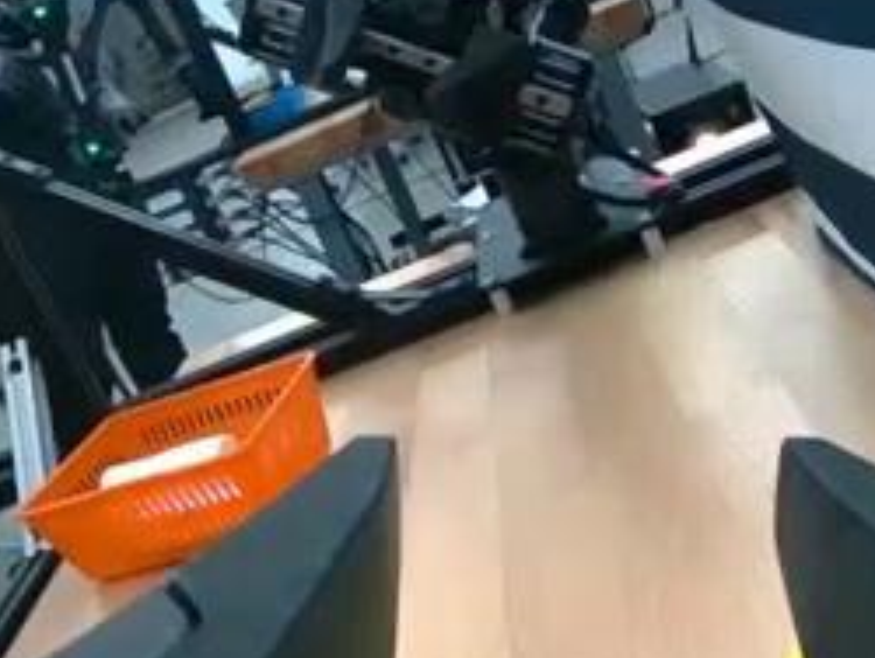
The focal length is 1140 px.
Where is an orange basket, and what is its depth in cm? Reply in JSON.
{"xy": [124, 530], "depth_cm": 58.7}
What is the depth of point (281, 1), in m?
0.58
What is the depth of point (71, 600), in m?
0.61
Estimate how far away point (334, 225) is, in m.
2.04
